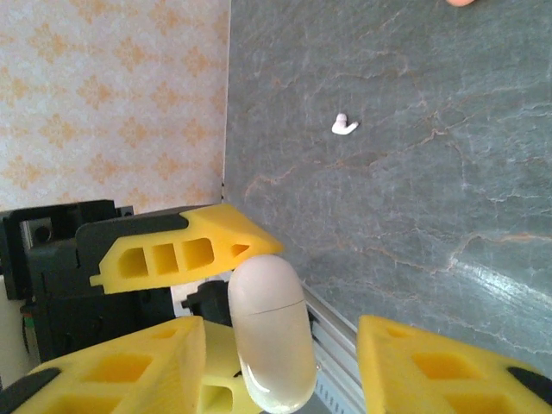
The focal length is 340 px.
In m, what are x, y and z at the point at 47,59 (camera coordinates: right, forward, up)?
(-0.386, 0.554, 0.241)

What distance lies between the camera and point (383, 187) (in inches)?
13.72

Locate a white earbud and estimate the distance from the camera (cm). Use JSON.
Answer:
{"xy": [344, 126], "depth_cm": 37.8}

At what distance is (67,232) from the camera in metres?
0.140

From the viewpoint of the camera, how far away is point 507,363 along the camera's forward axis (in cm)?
6.5

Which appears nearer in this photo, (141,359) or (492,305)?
(141,359)

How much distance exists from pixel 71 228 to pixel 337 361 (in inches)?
15.68

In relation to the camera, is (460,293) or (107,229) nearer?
(107,229)

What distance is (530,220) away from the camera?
23.9 cm

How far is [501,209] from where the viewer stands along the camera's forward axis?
0.254 metres

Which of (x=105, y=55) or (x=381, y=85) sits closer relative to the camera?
(x=381, y=85)

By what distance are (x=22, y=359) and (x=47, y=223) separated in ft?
0.166

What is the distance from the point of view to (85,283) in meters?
0.119

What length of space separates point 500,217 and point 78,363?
0.283 metres

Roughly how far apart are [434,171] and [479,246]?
7.3cm

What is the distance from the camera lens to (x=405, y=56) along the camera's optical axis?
0.309m

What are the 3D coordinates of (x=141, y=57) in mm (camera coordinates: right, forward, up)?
(-258, 627, 275)

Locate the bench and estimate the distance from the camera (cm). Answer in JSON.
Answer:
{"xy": [414, 190], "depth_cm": 31.7}

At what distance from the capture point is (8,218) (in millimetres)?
124
